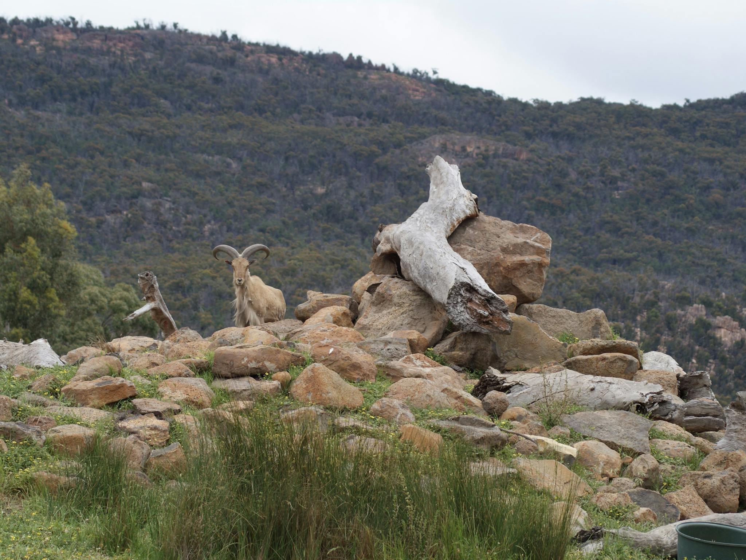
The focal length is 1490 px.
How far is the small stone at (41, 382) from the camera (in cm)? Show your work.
Opposite edges: (31, 390), (55, 377)
Physical size ≈ 25.7 cm
Size in pixels = √((55 − 31)² + (390 − 377)²) = 27 px
Depth = focal length × physical size ÷ size in pixels = 1490 × 25.7 ÷ 27 = 1418.3 cm
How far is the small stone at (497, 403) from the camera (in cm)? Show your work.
Opposite edges: (504, 392), (487, 412)
Physical size ≈ 26.5 cm
Size in pixels = √((504 − 487)² + (412 − 392)²) = 26 px
Depth = focal length × physical size ÷ size in pixels = 1490 × 26.5 ÷ 26 = 1518.7 cm
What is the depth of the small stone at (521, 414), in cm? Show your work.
Opposite edges: (502, 414), (538, 419)
Physical size ≈ 35.8 cm
Size in pixels = √((538 − 502)² + (419 − 414)²) = 36 px
Depth = focal length × physical size ÷ size in pixels = 1490 × 35.8 ÷ 36 = 1481.7 cm
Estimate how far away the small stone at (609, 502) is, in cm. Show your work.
Opposite edges: (591, 501), (632, 501)
Physical size ≈ 30.3 cm
Size in pixels = 632 − 591 = 41 px
Depth = focal length × physical size ÷ size in pixels = 1490 × 30.3 ÷ 41 = 1101.1 cm
